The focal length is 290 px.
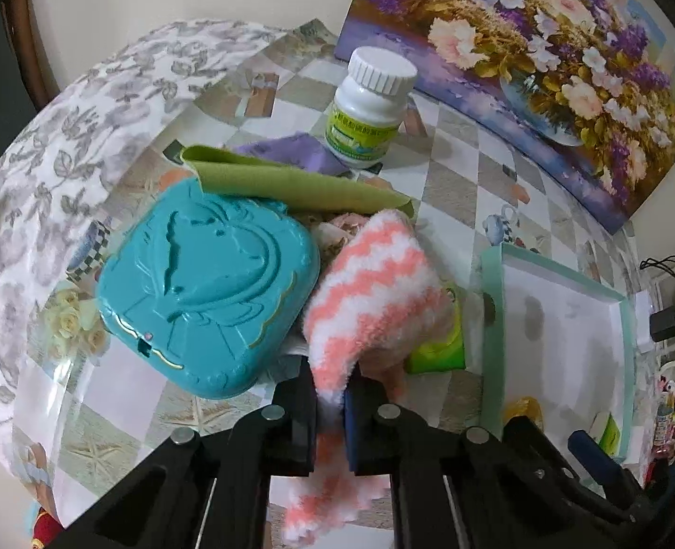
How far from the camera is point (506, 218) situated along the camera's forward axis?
277mm

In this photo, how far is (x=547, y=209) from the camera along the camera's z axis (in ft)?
1.010

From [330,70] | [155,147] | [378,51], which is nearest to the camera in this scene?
[378,51]

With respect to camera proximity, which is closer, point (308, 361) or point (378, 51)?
point (308, 361)

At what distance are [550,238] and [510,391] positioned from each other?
207 mm

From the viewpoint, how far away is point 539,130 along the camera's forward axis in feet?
1.034

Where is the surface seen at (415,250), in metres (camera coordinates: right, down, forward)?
(0.035, -0.011, 0.126)

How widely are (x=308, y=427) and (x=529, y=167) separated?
0.446 m

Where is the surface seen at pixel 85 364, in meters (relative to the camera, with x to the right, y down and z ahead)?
(-0.172, 0.061, 0.134)

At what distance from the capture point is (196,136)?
0.222 m

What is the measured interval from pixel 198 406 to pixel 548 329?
0.312m

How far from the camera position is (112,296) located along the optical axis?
0.087m

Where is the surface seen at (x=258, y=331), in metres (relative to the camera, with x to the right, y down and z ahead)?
(-0.027, 0.020, 0.097)

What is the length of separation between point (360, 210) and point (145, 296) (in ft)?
0.388

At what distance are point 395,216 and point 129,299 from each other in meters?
0.121

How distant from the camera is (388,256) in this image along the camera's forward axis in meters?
0.123

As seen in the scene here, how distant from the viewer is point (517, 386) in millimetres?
202

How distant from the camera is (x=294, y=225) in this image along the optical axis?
11.7cm

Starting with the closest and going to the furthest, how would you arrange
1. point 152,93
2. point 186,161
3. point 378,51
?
point 186,161
point 378,51
point 152,93

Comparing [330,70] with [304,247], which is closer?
[304,247]

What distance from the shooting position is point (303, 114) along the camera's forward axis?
0.879ft

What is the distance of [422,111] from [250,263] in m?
0.332

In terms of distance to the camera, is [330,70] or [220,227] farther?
[330,70]
